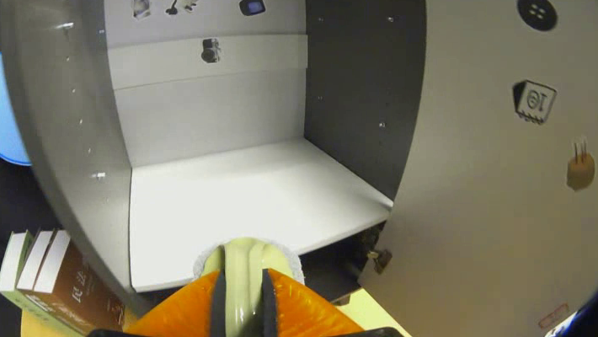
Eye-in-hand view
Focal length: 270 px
Prompt: What is the distance between the camera and the spot at pixel (x=355, y=335), in cm?
Response: The spot at pixel (x=355, y=335) sits 7 cm from the camera.

Prompt: Checking: how far is the spot at pixel (x=279, y=232) from my camera right now, in cm?
Response: The spot at pixel (x=279, y=232) appears at a camera distance of 31 cm.

Prompt: What depth does the camera see the spot at pixel (x=254, y=162) at, in cm?
Response: From where the picture was taken, the spot at pixel (x=254, y=162) is about 47 cm away.

